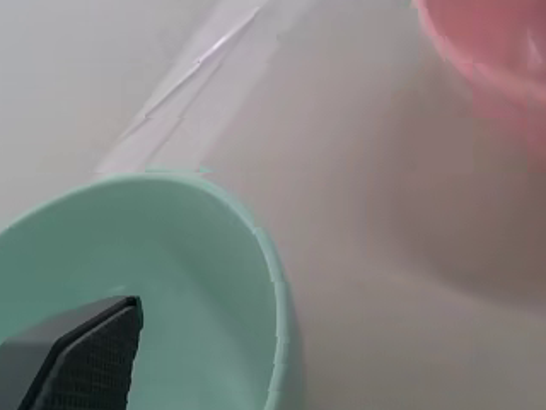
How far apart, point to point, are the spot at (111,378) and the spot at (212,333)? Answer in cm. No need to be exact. approximately 13 centimeters
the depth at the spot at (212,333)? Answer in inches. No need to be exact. approximately 8 inches
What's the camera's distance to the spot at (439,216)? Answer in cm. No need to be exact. approximately 22 centimeters
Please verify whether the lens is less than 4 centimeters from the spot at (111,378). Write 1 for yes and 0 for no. 0
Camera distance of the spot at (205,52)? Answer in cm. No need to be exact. approximately 35 centimeters
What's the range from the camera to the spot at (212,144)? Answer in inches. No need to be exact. approximately 12 inches
